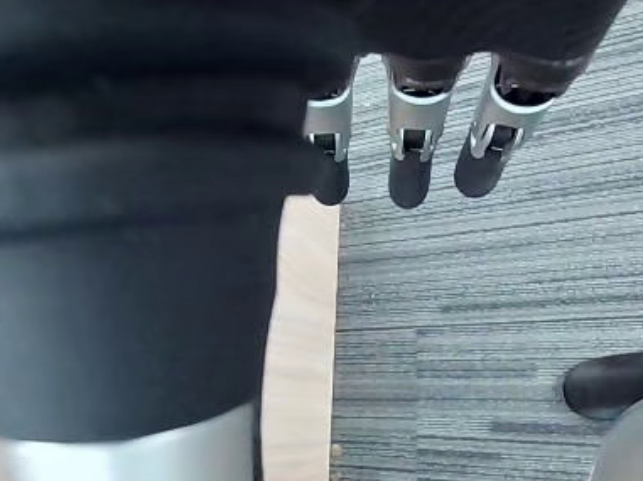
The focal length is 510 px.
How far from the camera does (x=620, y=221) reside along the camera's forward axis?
1.812 ft

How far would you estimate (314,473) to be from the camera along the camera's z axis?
60.0cm

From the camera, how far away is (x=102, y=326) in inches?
2.01

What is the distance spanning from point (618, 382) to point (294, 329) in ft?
1.185

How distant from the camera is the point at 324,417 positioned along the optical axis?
0.632 metres

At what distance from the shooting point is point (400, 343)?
0.630 m

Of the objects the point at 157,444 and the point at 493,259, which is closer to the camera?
the point at 157,444

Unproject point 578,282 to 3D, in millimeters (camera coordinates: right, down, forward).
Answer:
(285, 47, 554)

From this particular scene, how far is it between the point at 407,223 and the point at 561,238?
0.187 metres

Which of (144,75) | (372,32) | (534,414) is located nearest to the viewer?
(144,75)

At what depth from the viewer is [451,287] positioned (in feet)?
2.031

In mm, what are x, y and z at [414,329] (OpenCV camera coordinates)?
(117, 113, 627)

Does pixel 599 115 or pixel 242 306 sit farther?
pixel 599 115

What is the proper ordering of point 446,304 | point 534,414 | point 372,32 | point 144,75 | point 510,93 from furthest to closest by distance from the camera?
point 446,304
point 534,414
point 510,93
point 372,32
point 144,75

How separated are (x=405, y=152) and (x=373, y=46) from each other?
99 mm

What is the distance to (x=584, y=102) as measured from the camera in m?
0.607

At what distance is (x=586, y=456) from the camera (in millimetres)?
503

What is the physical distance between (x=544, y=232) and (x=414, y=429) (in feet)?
0.920

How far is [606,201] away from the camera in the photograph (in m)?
0.565

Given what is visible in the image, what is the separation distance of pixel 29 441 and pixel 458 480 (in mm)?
592

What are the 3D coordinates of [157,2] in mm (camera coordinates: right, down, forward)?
(-14, -20, 48)

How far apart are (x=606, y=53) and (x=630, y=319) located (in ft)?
1.027

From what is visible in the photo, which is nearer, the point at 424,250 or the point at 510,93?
the point at 510,93
